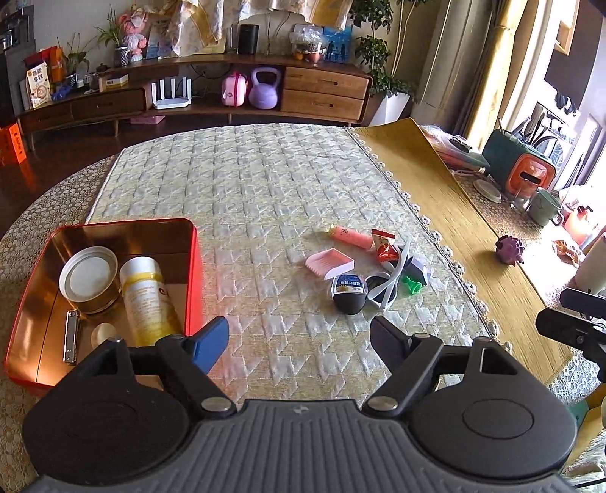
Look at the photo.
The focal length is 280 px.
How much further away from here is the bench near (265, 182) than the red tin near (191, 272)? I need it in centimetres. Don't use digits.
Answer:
twenty-one centimetres
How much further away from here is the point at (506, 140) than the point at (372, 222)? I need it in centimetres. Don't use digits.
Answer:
thirteen centimetres
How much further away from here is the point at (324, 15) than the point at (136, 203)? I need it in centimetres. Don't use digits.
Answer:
ninety-one centimetres
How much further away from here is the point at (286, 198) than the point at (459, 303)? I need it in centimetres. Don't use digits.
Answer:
ten centimetres
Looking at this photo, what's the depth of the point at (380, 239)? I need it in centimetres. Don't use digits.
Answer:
thirty-five centimetres
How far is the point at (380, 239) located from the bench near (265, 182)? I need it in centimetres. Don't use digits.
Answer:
twenty-one centimetres
